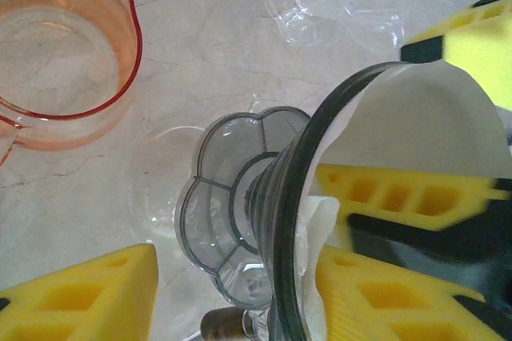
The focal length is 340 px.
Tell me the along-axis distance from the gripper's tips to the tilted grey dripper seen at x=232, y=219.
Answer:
5.3 cm
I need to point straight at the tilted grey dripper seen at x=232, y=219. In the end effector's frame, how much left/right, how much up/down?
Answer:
right by 0.2 cm, down by 3.0 cm
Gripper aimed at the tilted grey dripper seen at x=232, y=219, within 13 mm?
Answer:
no
